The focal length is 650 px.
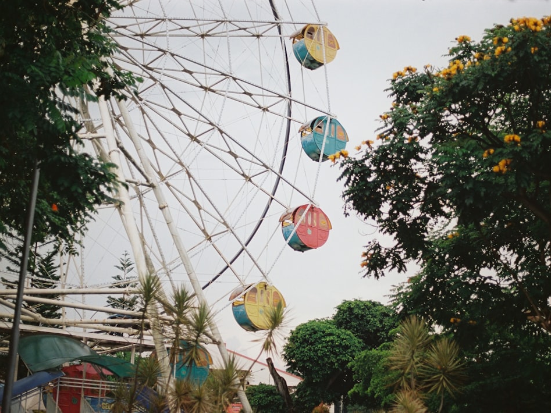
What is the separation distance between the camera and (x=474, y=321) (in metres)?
15.3

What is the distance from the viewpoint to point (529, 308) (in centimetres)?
1450

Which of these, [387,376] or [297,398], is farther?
[297,398]

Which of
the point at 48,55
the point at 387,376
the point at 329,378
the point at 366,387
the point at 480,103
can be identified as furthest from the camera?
the point at 329,378

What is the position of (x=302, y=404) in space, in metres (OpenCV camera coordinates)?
(1.29, 9.53, 31.51)

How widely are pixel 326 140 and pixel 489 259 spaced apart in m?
5.74

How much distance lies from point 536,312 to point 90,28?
10.1 m

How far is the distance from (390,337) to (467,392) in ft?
56.7

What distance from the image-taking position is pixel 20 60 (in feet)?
29.8

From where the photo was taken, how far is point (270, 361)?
15.6m

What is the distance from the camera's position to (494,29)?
13.3m

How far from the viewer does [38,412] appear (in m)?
15.0

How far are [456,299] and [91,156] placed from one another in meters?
9.80

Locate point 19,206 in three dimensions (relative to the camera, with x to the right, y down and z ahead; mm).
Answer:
(-4480, -5, 11435)

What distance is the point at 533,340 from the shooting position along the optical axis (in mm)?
15951

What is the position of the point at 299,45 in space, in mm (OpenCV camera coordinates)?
(685, -4638, 18817)

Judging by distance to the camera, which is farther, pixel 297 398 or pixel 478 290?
pixel 297 398

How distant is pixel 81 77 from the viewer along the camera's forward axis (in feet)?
30.9

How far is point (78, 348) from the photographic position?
1469 centimetres

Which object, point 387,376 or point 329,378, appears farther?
point 329,378

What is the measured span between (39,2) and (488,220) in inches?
420

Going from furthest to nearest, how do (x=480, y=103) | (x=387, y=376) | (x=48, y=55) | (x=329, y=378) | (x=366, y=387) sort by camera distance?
1. (x=329, y=378)
2. (x=366, y=387)
3. (x=387, y=376)
4. (x=480, y=103)
5. (x=48, y=55)

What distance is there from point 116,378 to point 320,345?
22040mm
